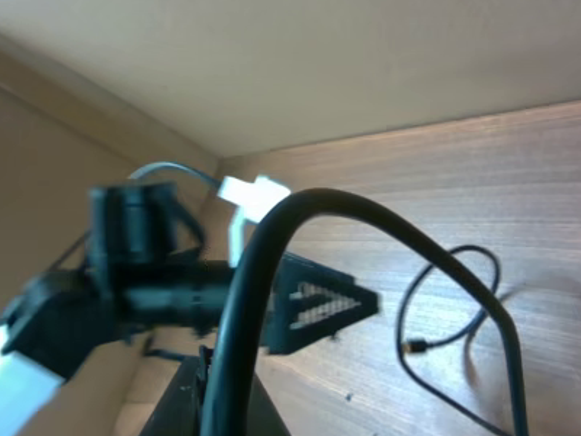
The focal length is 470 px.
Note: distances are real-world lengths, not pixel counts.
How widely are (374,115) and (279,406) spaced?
1.416ft

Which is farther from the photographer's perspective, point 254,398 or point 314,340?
point 314,340

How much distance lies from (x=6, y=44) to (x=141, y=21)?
37.9 cm

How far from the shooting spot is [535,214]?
52.3 centimetres

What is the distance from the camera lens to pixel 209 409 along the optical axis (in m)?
0.069

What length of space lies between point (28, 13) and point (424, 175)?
651 mm

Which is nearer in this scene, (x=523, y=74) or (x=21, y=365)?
(x=21, y=365)

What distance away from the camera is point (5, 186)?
84.1 cm

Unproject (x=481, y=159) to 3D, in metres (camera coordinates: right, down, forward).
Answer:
(0.224, -0.071, 0.598)

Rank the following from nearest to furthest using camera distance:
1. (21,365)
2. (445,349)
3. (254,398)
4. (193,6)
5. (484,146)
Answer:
(254,398), (21,365), (445,349), (193,6), (484,146)

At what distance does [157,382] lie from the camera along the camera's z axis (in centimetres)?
91.7

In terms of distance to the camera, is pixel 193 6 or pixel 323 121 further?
pixel 323 121

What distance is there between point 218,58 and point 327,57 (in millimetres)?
169

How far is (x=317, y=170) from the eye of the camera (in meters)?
0.826

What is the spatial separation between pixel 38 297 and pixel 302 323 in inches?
7.76

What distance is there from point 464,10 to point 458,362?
0.347 meters

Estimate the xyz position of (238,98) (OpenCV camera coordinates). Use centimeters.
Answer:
(-8.7, -19.8, 77.2)

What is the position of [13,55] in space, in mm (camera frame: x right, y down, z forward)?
(-535, -315, 834)

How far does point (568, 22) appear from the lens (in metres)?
0.452

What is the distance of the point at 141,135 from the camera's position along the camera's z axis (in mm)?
997

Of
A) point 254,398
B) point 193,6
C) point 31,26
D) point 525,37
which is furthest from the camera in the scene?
point 31,26

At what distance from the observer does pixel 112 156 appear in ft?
3.155

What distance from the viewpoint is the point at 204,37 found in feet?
2.052
